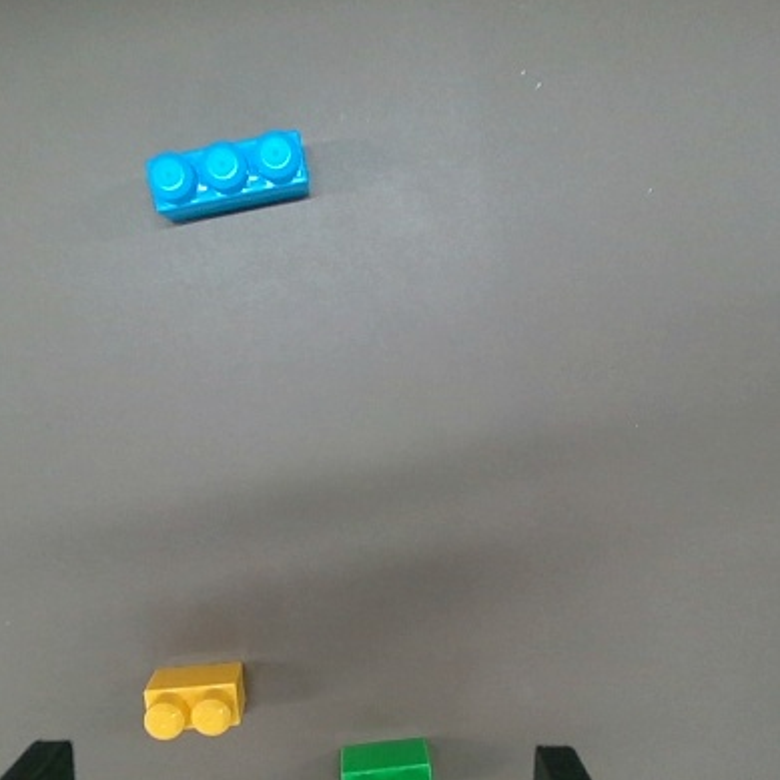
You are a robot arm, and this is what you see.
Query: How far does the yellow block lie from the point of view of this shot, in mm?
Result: About 521 mm
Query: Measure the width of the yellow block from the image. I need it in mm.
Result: About 65 mm
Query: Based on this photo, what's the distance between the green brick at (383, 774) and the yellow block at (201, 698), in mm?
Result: About 138 mm
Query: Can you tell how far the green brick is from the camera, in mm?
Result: About 542 mm
